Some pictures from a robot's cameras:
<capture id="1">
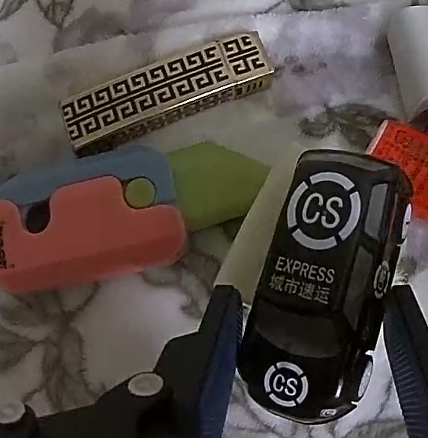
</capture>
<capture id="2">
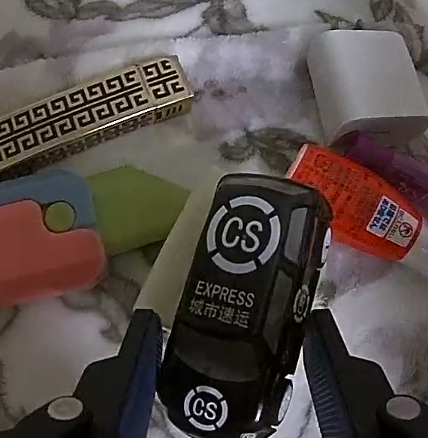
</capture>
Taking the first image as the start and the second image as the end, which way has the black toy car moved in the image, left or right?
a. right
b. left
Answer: b
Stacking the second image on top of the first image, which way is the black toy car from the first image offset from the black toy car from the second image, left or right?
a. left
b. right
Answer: b
